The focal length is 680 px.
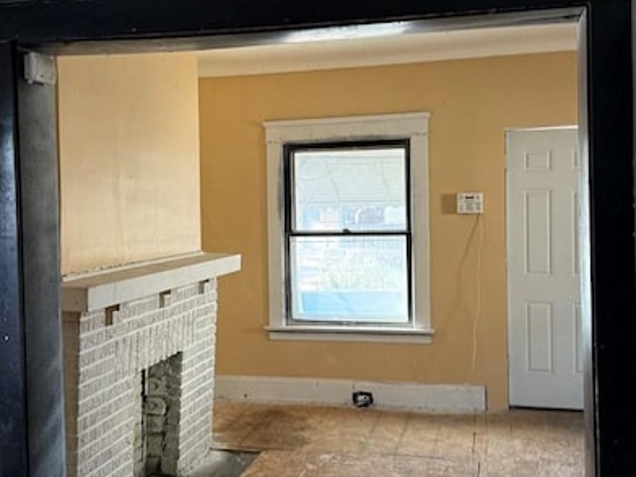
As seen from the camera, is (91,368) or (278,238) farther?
(278,238)

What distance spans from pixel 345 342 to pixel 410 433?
2.79ft

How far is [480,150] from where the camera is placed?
181 inches

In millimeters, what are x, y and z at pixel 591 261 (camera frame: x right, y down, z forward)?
(577, 47, 1450)

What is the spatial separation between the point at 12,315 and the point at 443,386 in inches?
140

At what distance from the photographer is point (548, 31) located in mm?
4097

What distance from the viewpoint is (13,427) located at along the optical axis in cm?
172

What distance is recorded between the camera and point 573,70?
4.42 m

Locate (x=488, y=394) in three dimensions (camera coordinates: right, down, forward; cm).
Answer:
(117, 107, 471)

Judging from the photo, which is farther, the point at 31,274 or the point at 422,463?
the point at 422,463

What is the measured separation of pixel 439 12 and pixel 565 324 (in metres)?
3.63

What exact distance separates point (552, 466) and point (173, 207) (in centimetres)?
247

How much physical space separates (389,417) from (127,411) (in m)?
2.11

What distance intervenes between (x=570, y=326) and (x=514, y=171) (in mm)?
1105

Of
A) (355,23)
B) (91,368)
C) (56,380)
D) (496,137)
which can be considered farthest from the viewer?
(496,137)

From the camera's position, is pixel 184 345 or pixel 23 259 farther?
pixel 184 345

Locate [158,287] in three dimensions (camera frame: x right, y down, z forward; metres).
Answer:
(-0.70, 0.21, 2.97)

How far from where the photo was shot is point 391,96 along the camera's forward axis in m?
4.69

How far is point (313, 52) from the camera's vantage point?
451cm

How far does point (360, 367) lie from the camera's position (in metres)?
4.89

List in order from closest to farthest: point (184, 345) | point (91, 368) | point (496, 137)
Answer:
1. point (91, 368)
2. point (184, 345)
3. point (496, 137)

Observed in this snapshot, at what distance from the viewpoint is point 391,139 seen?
185 inches

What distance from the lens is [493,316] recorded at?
468 centimetres
